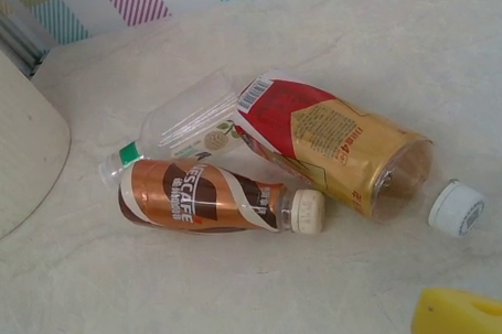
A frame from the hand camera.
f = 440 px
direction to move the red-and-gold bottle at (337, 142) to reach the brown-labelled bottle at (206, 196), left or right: left
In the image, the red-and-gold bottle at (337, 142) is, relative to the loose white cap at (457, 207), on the left.
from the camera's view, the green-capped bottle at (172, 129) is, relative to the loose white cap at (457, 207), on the left.
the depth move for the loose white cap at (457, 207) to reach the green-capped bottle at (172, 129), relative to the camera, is farther
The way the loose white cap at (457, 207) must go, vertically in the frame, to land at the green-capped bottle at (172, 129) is up.
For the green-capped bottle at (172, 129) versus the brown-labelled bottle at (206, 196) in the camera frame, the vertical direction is up.
